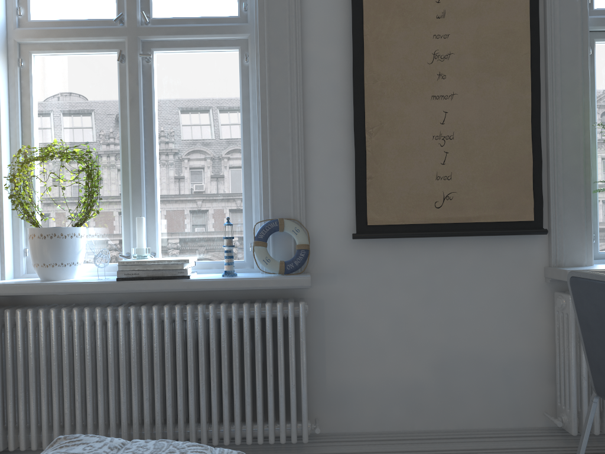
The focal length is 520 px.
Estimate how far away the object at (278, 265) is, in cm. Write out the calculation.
Opposite edges: (251, 247), (309, 247)
True size ≈ 23.1 cm
Size in pixels = 309 - 251 = 58 px
Depth = focal length × true size / size in pixels = 520 × 23.1 / 58 = 207.1 cm
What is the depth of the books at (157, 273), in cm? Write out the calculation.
Opposite edges: (116, 274), (190, 273)
True size ≈ 29.3 cm
Size in pixels = √((190 - 116)² + (274 - 273)²) = 74 px
Depth = focal length × true size / size in pixels = 520 × 29.3 / 74 = 205.9 cm
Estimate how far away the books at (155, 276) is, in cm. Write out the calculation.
Opposite edges: (116, 276), (188, 274)
True size ≈ 28.6 cm
Size in pixels = √((188 - 116)² + (276 - 274)²) = 72 px
Depth = focal length × true size / size in pixels = 520 × 28.6 / 72 = 206.6 cm
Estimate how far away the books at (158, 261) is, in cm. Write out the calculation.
Opposite edges: (118, 261), (197, 260)
True size ≈ 31.3 cm
Size in pixels = √((197 - 118)² + (261 - 260)²) = 79 px
Depth = focal length × true size / size in pixels = 520 × 31.3 / 79 = 206.0 cm
